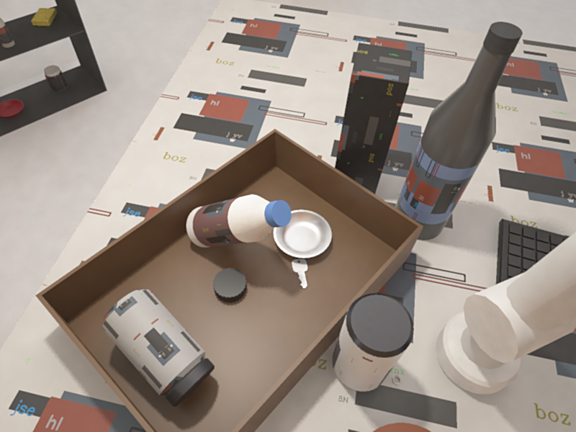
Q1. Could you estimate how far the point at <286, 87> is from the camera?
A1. 830 millimetres

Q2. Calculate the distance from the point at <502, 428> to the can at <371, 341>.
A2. 209 millimetres

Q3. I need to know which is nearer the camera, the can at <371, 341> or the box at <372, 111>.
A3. the can

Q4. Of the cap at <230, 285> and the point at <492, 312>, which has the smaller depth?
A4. the point at <492, 312>

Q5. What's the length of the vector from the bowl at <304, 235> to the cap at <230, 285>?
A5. 132 millimetres

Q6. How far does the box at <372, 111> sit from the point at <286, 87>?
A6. 330 millimetres

